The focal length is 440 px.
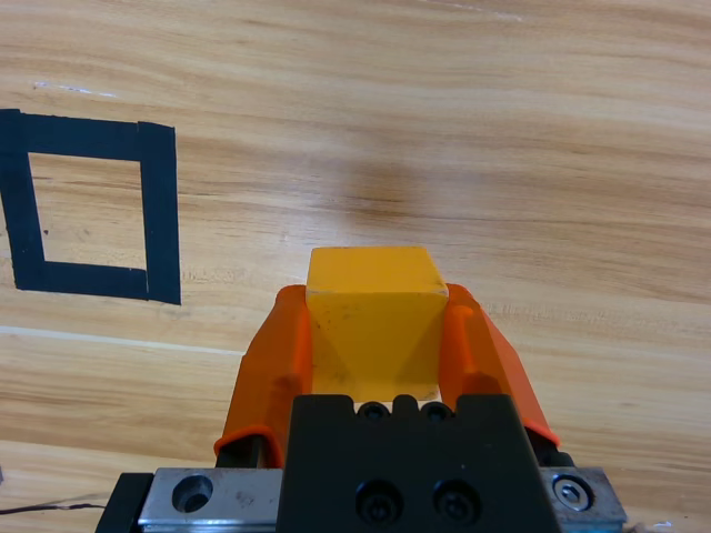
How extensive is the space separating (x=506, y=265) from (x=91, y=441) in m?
0.300

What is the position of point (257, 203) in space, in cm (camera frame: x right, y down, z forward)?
(-5.4, -3.9, 23.8)

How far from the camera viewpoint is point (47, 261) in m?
0.255

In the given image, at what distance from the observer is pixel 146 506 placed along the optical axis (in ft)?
0.243

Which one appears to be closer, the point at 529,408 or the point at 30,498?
the point at 529,408

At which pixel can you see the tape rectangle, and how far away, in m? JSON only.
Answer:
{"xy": [91, 209], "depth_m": 0.243}

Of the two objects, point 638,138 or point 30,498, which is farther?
point 30,498

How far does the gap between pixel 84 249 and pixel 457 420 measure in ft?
0.823

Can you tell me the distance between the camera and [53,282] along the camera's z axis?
260mm

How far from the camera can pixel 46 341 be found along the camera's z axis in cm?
27.4

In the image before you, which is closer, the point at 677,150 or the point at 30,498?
the point at 677,150

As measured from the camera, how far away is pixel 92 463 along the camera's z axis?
30.7 centimetres

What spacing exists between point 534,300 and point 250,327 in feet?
0.555

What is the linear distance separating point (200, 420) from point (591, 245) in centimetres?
26.5

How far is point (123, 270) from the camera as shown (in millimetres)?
255

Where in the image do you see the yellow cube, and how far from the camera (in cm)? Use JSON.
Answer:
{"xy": [378, 317], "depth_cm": 12.9}

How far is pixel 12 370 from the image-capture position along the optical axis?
11.12 inches

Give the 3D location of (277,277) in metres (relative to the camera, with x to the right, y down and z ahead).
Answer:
(-0.045, 0.001, 0.253)

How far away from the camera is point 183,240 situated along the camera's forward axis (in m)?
0.247
